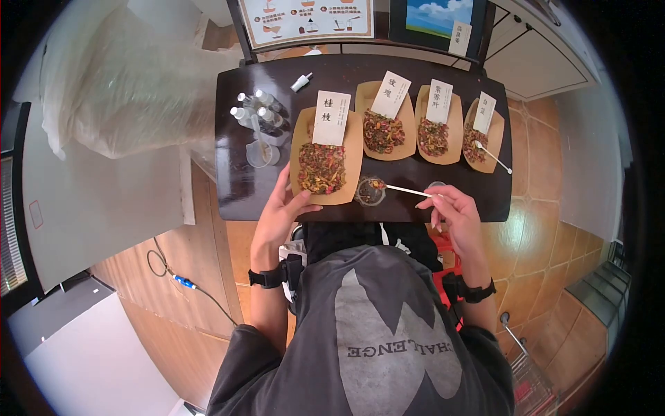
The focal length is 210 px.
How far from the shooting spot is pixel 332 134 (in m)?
0.35

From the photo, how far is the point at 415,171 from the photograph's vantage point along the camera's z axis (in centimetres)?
49.5

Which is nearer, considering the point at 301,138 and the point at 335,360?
the point at 335,360

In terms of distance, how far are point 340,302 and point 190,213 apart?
3.949 feet

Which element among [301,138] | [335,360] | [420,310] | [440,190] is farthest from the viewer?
[301,138]

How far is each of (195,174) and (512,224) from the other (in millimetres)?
1963

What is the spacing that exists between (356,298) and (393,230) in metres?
0.23

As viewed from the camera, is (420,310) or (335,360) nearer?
(335,360)

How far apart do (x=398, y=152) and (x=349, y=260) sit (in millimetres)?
239

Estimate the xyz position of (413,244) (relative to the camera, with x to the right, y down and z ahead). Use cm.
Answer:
(23.5, 6.8, 47.0)

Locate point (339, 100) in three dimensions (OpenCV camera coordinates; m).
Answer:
(0.041, -0.190, 0.313)

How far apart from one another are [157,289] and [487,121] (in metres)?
2.25

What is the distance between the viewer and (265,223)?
0.34m

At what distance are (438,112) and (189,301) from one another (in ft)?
6.00

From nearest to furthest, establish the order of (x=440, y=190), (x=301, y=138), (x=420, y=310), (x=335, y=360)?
(x=335, y=360), (x=420, y=310), (x=440, y=190), (x=301, y=138)

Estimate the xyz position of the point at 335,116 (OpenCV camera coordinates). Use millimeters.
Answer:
(34, -169, 332)

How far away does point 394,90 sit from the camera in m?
0.36

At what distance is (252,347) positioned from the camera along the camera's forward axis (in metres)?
0.29

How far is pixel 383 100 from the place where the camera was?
0.38m

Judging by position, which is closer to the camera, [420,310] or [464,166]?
[420,310]

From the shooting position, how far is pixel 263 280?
13.99 inches

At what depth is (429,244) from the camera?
49.3 cm

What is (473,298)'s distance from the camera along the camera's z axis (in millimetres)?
269
